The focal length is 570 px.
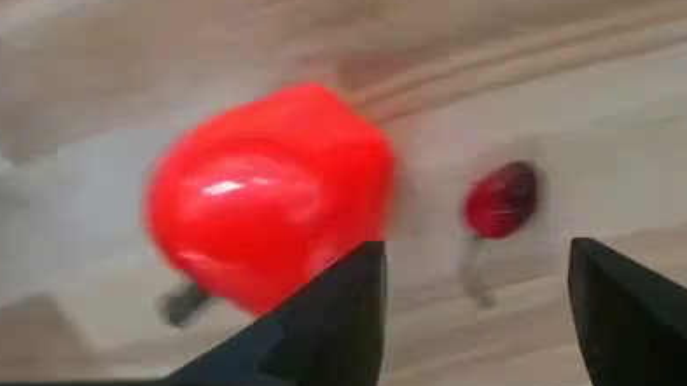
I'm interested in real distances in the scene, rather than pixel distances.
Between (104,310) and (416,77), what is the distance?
151 mm

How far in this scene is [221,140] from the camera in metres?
0.130

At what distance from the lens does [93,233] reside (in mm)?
213

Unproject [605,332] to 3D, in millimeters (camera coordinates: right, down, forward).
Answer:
(41, 22, 84)

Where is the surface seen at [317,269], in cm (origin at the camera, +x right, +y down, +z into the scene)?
(-0.5, 1.7, 13.1)

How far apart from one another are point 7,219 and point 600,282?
0.687ft

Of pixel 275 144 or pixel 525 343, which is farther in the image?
pixel 525 343

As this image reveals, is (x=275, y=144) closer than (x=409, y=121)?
Yes

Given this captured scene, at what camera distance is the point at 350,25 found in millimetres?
154

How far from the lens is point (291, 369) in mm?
63

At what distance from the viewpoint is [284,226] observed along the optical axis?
0.127 metres

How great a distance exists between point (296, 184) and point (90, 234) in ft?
0.386

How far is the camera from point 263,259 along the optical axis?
12.8 cm

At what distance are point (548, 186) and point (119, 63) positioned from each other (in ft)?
0.433

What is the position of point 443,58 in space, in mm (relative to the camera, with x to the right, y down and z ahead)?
(27, -37, 152)

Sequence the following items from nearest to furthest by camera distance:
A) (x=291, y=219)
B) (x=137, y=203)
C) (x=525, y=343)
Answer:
(x=291, y=219) < (x=525, y=343) < (x=137, y=203)

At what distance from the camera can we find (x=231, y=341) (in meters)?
0.071

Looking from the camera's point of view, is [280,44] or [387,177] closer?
[387,177]

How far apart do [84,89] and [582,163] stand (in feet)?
0.503

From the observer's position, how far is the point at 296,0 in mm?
155

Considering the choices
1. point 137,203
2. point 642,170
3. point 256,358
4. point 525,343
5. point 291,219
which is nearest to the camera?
point 256,358

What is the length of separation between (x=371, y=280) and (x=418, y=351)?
115 mm

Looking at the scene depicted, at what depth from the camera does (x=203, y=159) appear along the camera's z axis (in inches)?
5.07
